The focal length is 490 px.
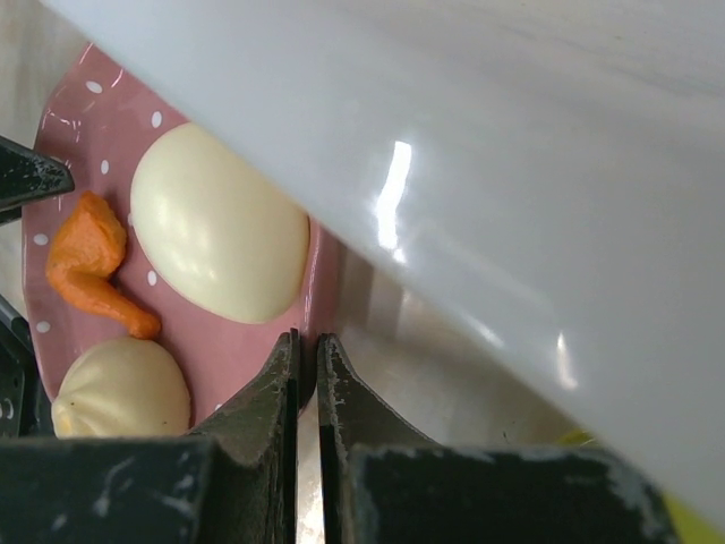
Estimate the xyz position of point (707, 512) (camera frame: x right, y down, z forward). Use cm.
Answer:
(6.9, 4.8, 10.2)

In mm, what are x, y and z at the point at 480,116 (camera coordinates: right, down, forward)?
(30, -40, 128)

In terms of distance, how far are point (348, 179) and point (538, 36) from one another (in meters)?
0.06

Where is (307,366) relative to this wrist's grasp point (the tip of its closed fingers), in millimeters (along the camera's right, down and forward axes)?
(2, 0, -35)

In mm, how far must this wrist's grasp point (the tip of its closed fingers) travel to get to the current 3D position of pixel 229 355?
45

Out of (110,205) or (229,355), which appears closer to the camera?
(229,355)

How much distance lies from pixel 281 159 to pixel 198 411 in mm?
108

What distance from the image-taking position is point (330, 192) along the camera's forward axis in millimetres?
137

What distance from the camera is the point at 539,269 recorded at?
12.0cm

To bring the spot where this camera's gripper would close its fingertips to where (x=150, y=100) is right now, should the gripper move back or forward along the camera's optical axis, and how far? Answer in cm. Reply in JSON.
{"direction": "forward", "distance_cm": 4.8}

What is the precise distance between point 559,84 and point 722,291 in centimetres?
5.8

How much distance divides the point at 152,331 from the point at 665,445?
0.17 m

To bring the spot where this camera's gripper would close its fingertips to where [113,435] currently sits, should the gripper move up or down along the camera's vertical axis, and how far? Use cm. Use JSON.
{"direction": "down", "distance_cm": 3.6}

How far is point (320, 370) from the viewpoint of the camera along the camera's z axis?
0.11 m

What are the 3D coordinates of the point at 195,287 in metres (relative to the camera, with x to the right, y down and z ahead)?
(-0.043, 0.004, 0.124)

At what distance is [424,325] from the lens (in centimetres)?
14.3

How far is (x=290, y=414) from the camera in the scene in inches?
3.36

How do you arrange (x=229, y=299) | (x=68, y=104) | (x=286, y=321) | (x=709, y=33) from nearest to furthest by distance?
(x=709, y=33) < (x=229, y=299) < (x=286, y=321) < (x=68, y=104)

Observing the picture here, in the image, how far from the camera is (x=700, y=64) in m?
0.10

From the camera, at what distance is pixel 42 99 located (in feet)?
0.88

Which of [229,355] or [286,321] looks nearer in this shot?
[286,321]

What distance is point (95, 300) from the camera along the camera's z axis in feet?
0.65

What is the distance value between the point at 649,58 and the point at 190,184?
0.350ft

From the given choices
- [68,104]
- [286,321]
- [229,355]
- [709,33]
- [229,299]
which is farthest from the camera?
[68,104]

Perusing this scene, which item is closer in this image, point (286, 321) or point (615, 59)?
point (615, 59)

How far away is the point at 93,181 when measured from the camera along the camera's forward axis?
219 millimetres

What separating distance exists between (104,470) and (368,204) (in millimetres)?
111
